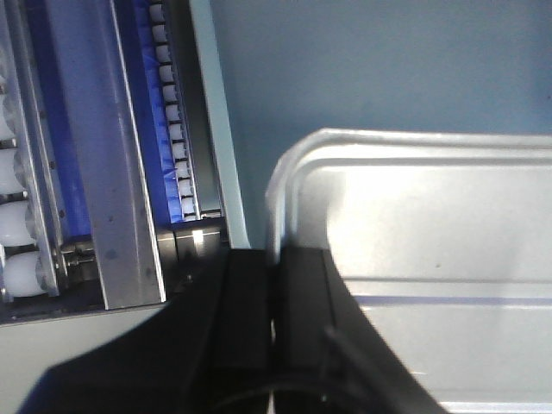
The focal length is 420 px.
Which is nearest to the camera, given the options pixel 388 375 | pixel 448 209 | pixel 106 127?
pixel 388 375

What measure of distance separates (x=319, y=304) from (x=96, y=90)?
22.2 centimetres

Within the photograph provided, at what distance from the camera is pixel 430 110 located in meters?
0.275

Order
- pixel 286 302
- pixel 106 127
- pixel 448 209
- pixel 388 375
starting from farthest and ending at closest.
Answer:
pixel 106 127 > pixel 448 209 > pixel 286 302 > pixel 388 375

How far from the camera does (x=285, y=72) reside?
0.277 m

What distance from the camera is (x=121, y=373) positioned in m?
0.062

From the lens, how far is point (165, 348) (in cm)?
7.1

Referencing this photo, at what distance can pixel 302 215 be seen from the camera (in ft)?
0.438

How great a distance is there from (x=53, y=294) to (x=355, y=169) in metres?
0.250

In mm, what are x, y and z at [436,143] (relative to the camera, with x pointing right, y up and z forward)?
(54, 14, 136)

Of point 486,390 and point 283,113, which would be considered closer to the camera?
point 486,390

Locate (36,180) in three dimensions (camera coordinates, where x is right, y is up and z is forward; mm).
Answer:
(-152, 4, 289)

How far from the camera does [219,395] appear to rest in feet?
0.244

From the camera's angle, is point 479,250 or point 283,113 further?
point 283,113

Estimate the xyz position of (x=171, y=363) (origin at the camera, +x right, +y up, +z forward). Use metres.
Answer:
(-0.014, -0.027, 0.066)

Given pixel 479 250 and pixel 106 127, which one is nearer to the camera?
pixel 479 250

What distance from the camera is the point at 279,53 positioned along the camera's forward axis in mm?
276

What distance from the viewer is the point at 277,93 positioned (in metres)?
0.278

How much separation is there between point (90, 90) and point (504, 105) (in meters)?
0.259

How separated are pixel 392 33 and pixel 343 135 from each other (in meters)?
0.171

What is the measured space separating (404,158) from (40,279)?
261mm

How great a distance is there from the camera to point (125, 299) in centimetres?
27.1

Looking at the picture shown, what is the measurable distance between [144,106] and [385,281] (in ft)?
0.623
